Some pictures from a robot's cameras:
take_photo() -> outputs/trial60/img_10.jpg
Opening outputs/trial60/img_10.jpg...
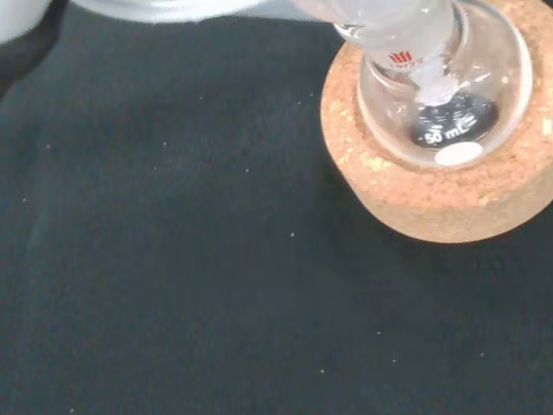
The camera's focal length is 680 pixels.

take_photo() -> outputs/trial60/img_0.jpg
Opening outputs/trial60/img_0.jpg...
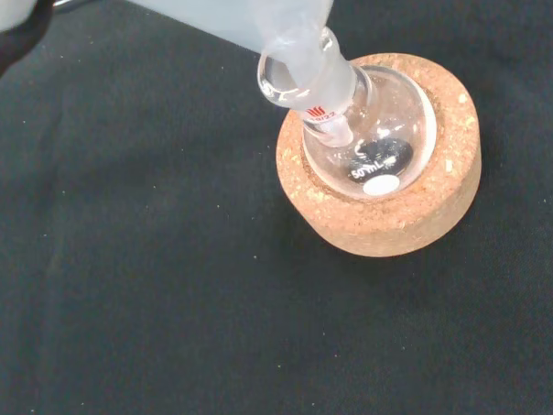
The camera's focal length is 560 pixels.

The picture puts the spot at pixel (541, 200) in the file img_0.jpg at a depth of twenty-one centimetres.
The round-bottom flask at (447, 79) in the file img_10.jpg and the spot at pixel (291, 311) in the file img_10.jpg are nine centimetres apart.
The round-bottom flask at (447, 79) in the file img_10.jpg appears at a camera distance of eighteen centimetres.
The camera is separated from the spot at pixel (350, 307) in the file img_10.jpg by twenty-two centimetres.
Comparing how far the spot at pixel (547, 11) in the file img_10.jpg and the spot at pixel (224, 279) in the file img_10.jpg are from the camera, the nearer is the spot at pixel (547, 11) in the file img_10.jpg.
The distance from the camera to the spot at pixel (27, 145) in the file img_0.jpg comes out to thirty-three centimetres.
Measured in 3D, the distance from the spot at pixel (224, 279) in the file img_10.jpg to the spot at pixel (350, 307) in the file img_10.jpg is five centimetres.
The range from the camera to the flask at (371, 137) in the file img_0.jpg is twenty centimetres.
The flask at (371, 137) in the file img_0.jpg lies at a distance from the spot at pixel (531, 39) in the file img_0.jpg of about ten centimetres.
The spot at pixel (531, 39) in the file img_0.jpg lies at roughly twenty-four centimetres from the camera.
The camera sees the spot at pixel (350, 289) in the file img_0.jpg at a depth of twenty-two centimetres.
